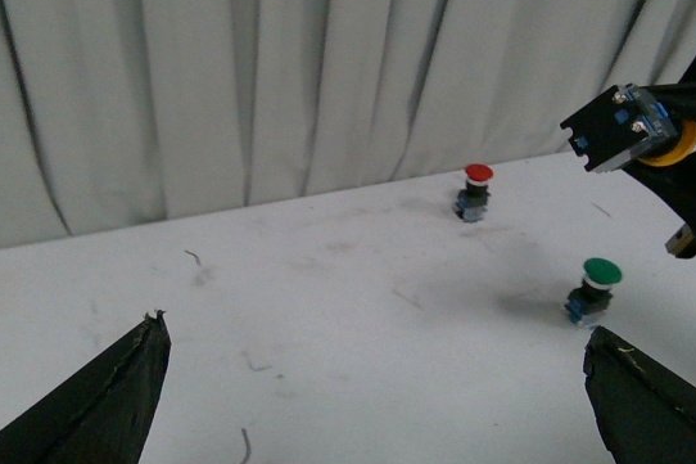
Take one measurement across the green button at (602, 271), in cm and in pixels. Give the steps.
Real span ≈ 3.5 cm
Edges: (589, 258), (614, 283)
Span in the image = √((614 − 589)² + (283 − 258)²) = 35 px
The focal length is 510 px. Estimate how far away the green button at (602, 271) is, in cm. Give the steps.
Distance from the camera = focal length × real span / span in the image = 510 × 3.5 / 35 = 51.0 cm
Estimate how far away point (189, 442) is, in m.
0.430
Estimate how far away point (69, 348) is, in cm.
50.6
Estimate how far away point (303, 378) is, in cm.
49.2
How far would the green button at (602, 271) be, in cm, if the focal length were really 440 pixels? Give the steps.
Distance from the camera = focal length × real span / span in the image = 440 × 3.5 / 35 = 44.0 cm
